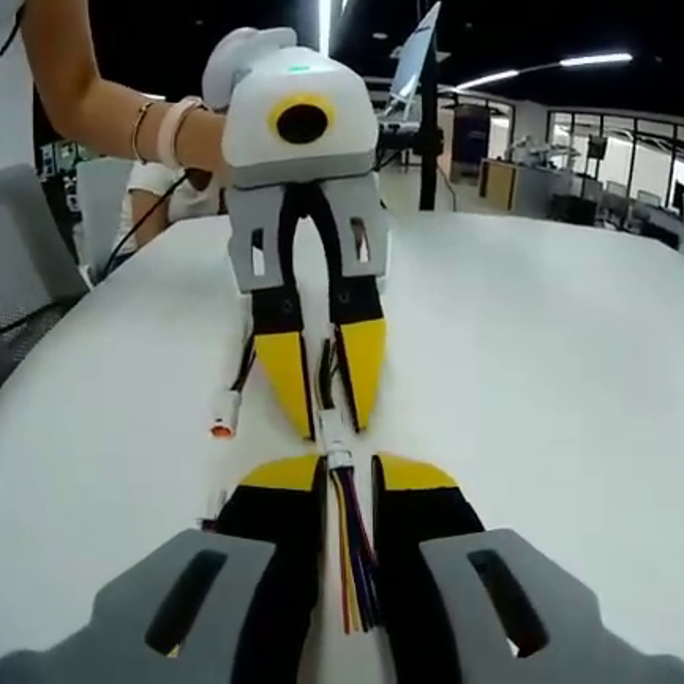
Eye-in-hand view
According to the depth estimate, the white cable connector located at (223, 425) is 14.6cm from the camera.
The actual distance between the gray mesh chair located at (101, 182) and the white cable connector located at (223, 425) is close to 103.5cm.
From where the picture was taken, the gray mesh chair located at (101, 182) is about 78.0cm away.
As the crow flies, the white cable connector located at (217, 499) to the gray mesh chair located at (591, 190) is 609.5cm.
